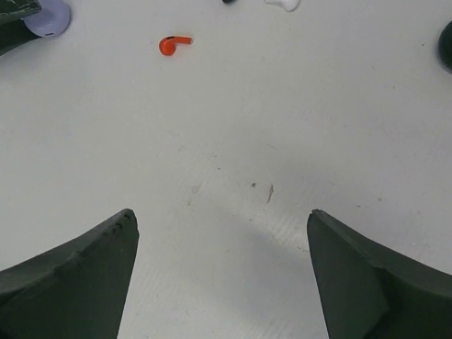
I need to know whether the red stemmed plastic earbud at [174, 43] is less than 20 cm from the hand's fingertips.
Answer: No.
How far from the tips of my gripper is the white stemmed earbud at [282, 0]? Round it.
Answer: 0.25 m.
